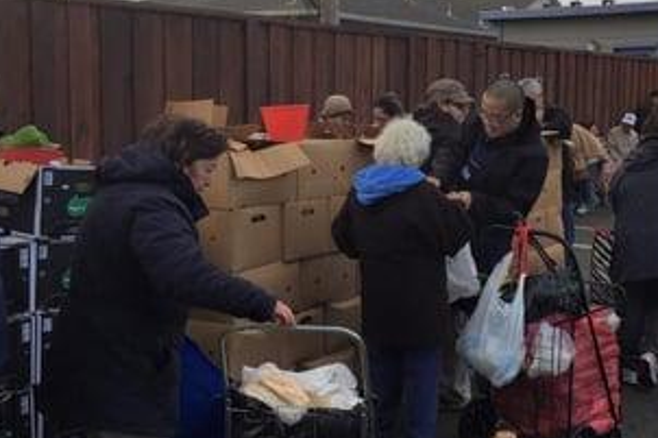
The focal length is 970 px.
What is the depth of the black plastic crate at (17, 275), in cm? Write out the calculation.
Edges: (15, 236), (18, 314)
Physical span: about 28.9 cm
Span in the image = sqrt((18 - 15)^2 + (314 - 236)^2) = 78 px
Distance from the camera = focal length * physical span / span in the image = 970 * 28.9 / 78 = 359.4 cm
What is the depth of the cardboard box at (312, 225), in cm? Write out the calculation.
Edges: (312, 198), (312, 257)
Physical span: about 31.6 cm
Span in the image = 257 - 198 = 59 px
Distance from the camera = focal length * physical span / span in the image = 970 * 31.6 / 59 = 519.5 cm
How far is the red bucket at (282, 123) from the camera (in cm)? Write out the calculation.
Edges: (261, 122), (309, 122)
Physical span: about 27.6 cm
Span in the image = 309 - 261 = 48 px
Distance from the camera = focal length * physical span / span in the image = 970 * 27.6 / 48 = 557.8 cm
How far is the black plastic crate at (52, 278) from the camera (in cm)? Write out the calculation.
Edges: (55, 239), (52, 308)
Physical span: about 26.6 cm
Span in the image = sqrt((55 - 52)^2 + (308 - 239)^2) = 69 px
Distance from the camera = focal length * physical span / span in the image = 970 * 26.6 / 69 = 373.9 cm
